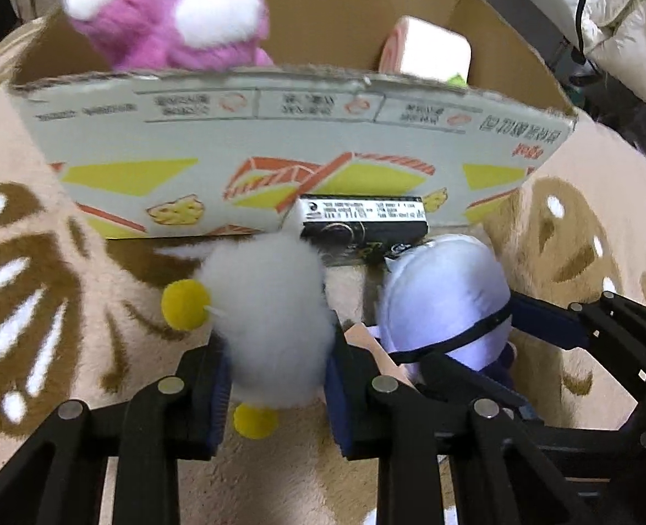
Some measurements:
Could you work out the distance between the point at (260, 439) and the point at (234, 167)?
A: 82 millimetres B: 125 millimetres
B
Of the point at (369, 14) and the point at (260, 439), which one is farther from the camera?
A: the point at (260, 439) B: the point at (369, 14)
B
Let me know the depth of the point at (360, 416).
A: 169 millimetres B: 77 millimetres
B
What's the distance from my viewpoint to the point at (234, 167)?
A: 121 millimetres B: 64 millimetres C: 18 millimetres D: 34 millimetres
A
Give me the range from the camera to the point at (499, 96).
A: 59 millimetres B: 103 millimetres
B
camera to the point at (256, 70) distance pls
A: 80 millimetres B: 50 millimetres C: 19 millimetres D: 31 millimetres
A
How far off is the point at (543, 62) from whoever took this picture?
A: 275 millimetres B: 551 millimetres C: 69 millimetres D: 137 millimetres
D
